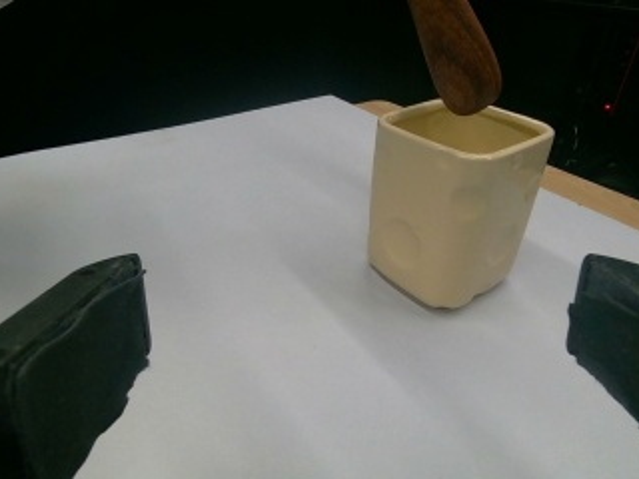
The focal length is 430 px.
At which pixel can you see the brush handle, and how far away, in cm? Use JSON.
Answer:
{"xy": [456, 48], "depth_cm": 19.9}

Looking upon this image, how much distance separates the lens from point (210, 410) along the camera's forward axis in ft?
0.721

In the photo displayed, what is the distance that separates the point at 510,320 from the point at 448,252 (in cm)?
6.9

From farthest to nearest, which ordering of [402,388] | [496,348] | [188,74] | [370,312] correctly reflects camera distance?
1. [188,74]
2. [370,312]
3. [496,348]
4. [402,388]

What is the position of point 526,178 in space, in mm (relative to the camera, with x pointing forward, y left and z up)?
(240, -115, 34)

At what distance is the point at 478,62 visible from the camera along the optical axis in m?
0.201

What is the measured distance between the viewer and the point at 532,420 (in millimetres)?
213

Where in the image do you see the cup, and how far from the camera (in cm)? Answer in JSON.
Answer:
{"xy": [458, 206], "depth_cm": 22.8}

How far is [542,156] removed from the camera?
0.789ft

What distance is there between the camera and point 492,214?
0.770ft

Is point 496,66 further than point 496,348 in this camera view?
No

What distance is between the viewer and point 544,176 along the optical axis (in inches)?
18.58

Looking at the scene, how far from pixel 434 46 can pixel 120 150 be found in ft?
1.300

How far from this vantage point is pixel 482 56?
201 millimetres

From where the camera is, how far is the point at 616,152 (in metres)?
1.606

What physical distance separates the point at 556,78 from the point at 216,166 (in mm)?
1378

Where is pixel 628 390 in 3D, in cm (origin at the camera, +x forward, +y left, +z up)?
(7.1, -5.1, -2.5)

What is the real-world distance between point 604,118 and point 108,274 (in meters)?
2.029

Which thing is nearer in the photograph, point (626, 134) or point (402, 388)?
point (402, 388)
